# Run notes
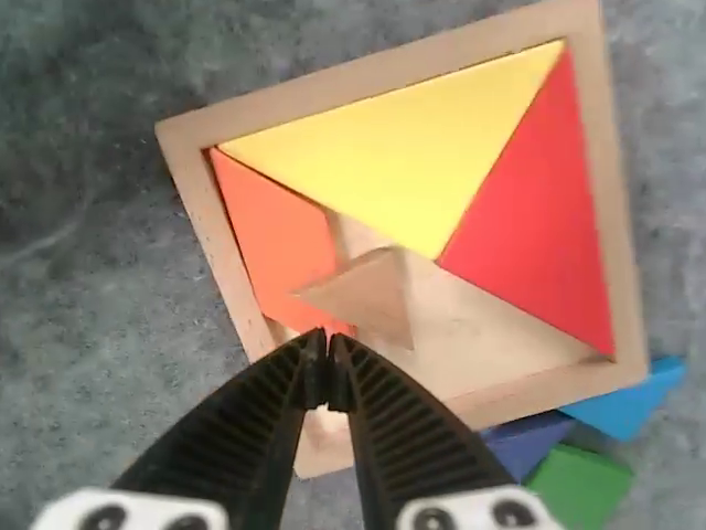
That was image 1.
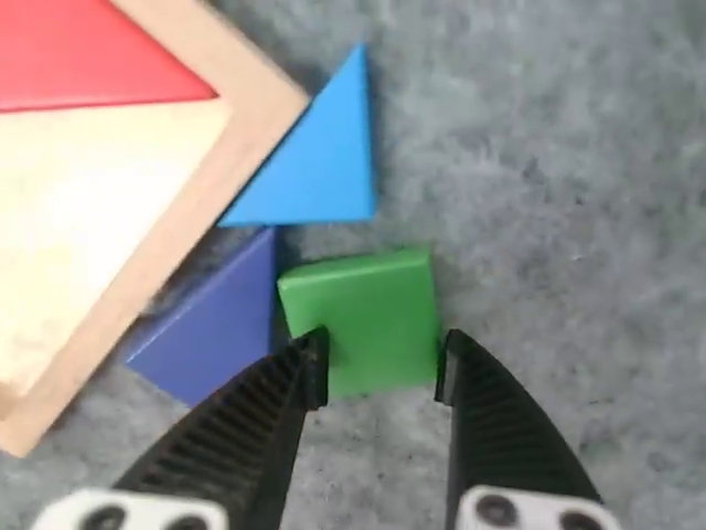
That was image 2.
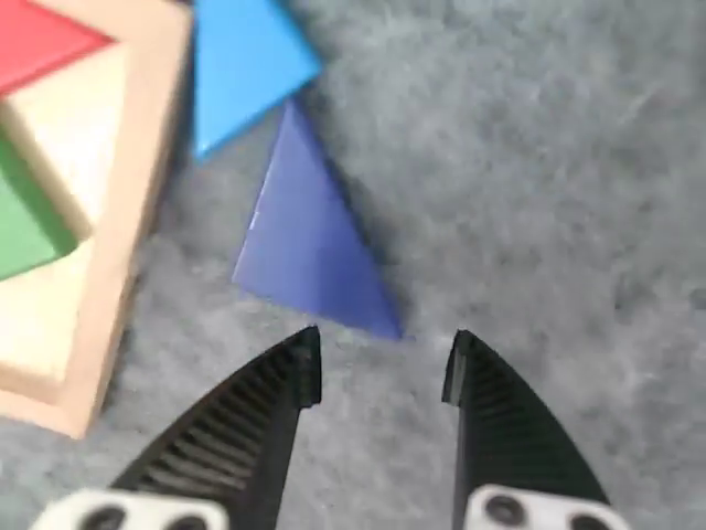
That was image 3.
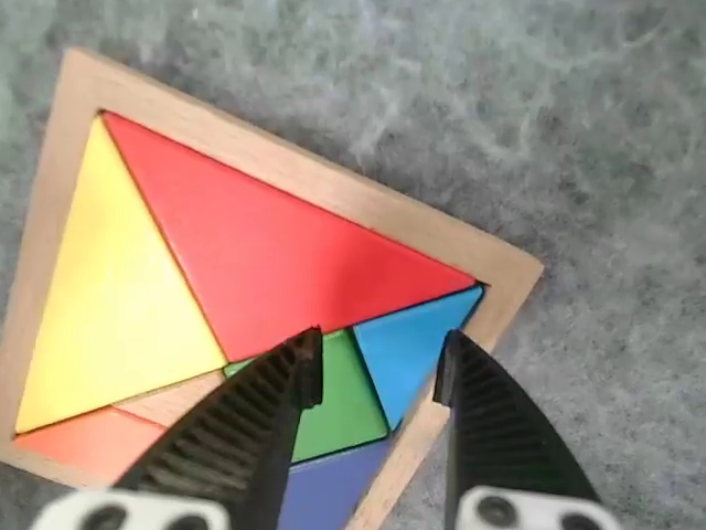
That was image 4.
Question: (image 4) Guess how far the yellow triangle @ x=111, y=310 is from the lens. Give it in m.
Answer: 0.131

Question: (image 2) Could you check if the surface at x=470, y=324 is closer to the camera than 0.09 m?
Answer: No.

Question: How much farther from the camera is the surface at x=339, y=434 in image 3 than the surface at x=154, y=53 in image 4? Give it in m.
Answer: 0.032

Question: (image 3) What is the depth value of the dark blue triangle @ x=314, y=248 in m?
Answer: 0.120

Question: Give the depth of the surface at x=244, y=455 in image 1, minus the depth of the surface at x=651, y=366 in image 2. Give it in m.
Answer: -0.043

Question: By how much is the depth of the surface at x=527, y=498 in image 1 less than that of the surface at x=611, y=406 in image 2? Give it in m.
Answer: 0.059

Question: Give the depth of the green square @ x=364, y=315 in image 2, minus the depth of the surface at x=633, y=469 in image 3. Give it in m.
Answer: -0.036

